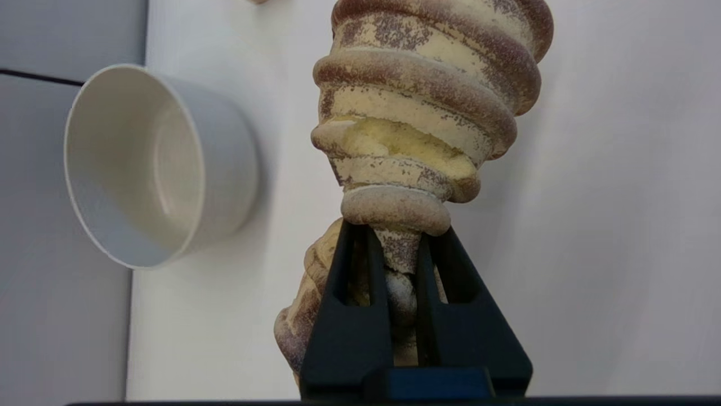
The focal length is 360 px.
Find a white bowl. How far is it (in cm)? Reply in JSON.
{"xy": [161, 159], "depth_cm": 24.6}
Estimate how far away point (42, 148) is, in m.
0.213
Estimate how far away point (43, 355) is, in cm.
24.6
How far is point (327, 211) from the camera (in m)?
0.219
